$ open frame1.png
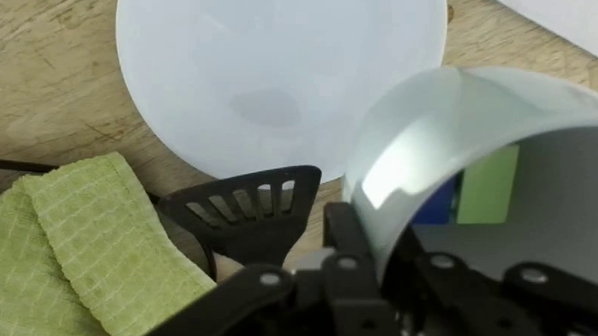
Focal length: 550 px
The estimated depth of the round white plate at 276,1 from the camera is 0.285 metres.
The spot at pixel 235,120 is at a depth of 0.309 metres.
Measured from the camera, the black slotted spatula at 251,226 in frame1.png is 0.332 metres away.
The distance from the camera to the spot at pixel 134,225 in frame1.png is 0.318 metres.
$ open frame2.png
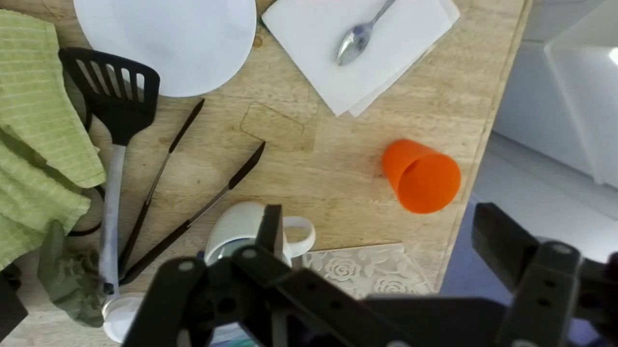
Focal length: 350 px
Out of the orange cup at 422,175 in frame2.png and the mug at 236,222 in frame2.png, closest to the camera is the mug.
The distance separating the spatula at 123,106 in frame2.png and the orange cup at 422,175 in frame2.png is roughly 0.355 metres.
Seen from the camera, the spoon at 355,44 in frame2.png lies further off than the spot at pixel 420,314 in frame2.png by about 0.304 metres.
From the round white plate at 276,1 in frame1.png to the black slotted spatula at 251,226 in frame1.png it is 0.131 metres.
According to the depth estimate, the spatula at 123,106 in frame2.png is 0.382 metres from the camera.
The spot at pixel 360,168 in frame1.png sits 0.174 metres from the camera.
